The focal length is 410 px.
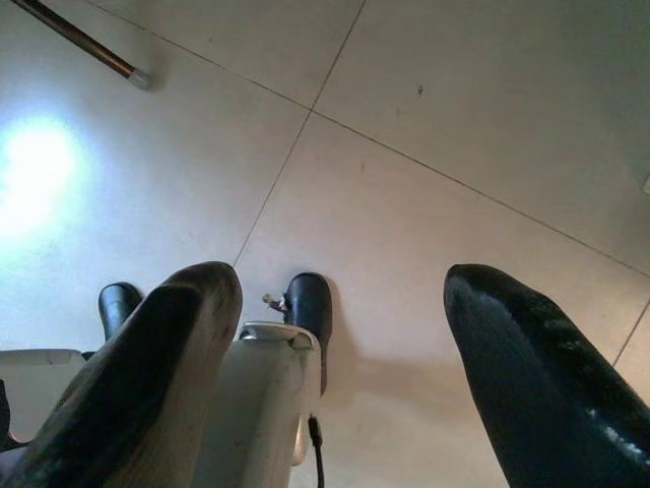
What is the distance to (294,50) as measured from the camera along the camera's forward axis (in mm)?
646

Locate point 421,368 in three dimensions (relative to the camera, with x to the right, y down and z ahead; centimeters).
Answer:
(15.0, 19.9, 63.4)

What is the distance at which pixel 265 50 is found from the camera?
64.8 cm

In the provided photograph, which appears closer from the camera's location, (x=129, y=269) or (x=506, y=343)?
(x=506, y=343)

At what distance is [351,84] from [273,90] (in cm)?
12.3

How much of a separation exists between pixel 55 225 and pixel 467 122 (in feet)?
2.211

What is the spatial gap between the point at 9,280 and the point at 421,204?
2.247 ft

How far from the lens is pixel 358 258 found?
641 millimetres

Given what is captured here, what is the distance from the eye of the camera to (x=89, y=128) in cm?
65.2

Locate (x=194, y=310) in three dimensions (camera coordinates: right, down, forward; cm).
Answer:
(-2.3, 1.3, 7.3)

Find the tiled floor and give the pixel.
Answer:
(457, 92)

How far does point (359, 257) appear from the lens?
0.641 metres

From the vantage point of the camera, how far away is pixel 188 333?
0.225 feet

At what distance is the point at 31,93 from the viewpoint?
25.67 inches

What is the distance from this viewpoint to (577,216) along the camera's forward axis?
0.625m

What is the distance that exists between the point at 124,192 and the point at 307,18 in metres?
0.398
